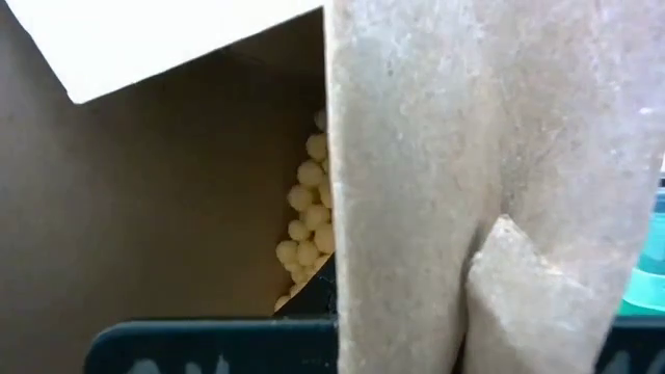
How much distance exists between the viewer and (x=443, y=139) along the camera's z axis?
0.199 feet

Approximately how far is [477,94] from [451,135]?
0.010 meters

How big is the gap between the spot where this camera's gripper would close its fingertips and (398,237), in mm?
53

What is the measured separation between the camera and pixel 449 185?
0.062 meters

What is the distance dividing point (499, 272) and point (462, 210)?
13 millimetres

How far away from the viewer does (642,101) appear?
0.059 metres

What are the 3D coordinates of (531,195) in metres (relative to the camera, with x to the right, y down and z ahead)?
(0.039, 0.001, 0.067)

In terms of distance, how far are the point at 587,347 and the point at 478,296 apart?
0.96 inches

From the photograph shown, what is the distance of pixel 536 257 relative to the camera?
0.063 m

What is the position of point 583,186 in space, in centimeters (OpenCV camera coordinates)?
(4.7, -0.1, 6.3)

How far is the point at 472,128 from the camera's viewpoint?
6.4cm

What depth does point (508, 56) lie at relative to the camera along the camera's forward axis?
64 millimetres

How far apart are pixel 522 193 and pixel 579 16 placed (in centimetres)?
3.4

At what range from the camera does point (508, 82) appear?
0.065 meters

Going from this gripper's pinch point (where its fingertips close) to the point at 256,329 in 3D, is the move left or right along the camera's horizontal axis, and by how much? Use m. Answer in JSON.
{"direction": "left", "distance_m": 0.018}

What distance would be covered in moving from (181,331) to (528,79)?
0.233 ft

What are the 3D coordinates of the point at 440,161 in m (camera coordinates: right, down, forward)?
(0.019, -0.005, 0.061)

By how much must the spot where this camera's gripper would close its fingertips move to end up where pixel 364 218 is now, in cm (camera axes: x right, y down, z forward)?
(-0.5, -1.4, -5.3)

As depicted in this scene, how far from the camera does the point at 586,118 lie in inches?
2.45

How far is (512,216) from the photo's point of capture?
0.225ft

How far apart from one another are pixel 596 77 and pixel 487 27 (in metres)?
0.022
